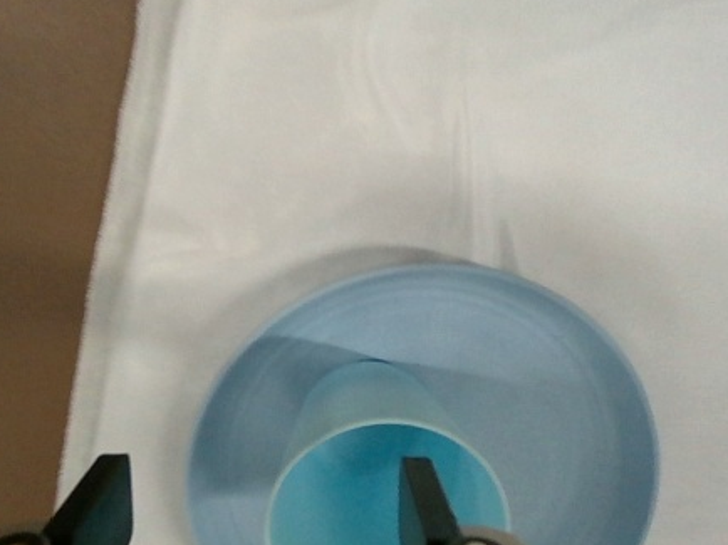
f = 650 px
> Can you tell how far the surface at (x=571, y=443) is from the camera, in centimeters?
29.4
> Which lies at the greater depth: the surface at (x=420, y=431) or the surface at (x=346, y=410)?
surface at (x=420, y=431)
> What is the distance between the camera and the plate at (x=569, y=358), in centimeters?
28.5
> Where along the depth axis is the surface at (x=462, y=235), counting from the camera, in centimeters?
27.3
> I'd like the distance from the camera to the surface at (x=200, y=93). Give it in centimeters.
24.8
> camera to the surface at (x=123, y=227) distance pls
Give it in centimeters.
25.7
